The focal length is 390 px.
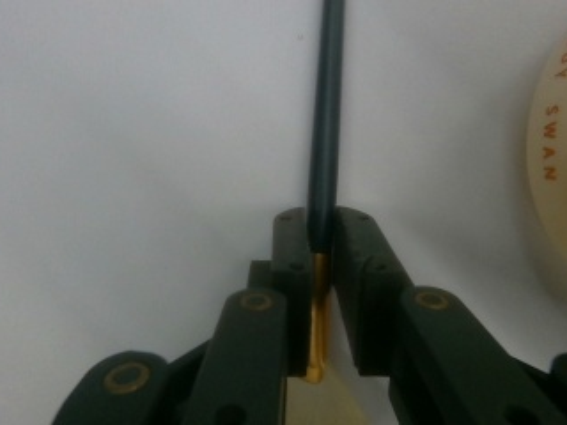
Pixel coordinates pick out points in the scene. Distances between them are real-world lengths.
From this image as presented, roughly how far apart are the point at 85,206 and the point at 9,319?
0.142 ft

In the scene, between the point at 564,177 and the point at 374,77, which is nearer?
the point at 564,177

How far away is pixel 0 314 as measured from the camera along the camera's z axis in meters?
0.121

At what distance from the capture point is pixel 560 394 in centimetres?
5.4

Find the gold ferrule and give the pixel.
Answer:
(316, 310)

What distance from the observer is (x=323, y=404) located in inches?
4.54

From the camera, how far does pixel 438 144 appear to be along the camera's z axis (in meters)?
0.118

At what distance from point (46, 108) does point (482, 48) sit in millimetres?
139

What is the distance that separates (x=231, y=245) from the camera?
0.391ft

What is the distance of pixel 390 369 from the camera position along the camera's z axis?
74 millimetres

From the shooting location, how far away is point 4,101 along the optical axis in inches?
4.86

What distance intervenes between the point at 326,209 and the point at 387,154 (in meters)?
0.031

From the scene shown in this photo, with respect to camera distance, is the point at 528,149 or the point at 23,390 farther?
the point at 23,390

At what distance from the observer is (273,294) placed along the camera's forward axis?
0.070 m

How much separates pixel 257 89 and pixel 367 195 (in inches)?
1.87

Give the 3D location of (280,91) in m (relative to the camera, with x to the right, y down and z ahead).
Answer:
(-0.001, -0.038, 0.120)

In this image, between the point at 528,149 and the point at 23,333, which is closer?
the point at 528,149

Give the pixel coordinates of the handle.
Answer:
(326, 107)

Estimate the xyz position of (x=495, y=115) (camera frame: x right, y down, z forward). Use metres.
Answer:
(0.065, -0.030, 0.117)
